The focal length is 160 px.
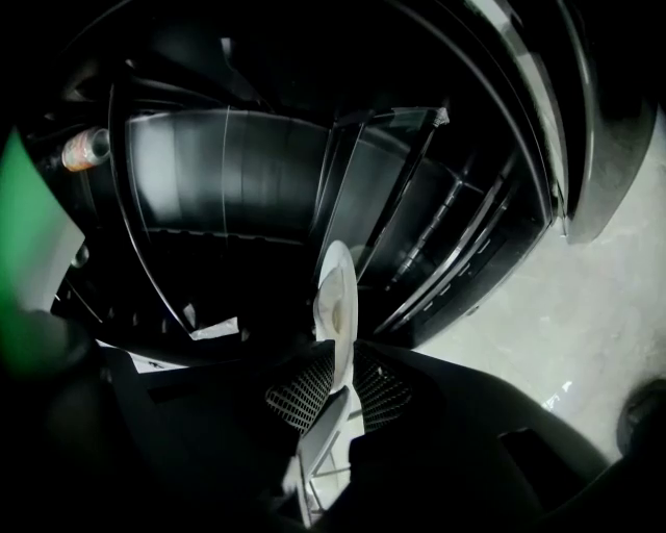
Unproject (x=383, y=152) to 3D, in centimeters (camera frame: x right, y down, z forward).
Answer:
(5.6, -14.9, 17.6)

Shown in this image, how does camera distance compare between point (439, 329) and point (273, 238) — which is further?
point (273, 238)

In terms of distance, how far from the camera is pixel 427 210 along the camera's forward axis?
25.4 centimetres

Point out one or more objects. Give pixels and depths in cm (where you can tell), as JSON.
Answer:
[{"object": "dark open fridge", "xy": [239, 188], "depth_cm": 28.0}, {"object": "plate", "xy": [339, 297]}]

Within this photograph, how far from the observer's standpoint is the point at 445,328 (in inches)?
9.71

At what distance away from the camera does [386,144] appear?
0.17 m

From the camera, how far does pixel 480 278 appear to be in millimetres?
194

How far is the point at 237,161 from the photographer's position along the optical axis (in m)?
0.24

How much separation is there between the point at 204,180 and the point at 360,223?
0.33 m

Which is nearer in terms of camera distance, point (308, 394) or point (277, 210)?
point (308, 394)

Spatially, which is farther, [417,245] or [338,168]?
[417,245]

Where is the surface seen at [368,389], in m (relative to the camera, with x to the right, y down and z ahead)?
(0.017, 0.072, 0.078)

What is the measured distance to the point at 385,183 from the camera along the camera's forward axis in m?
0.21

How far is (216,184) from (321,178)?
223 millimetres

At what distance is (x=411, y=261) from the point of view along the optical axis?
0.32m

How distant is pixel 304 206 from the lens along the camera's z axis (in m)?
0.34

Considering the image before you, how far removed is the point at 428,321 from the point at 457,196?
0.775ft

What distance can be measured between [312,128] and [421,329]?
1.451ft
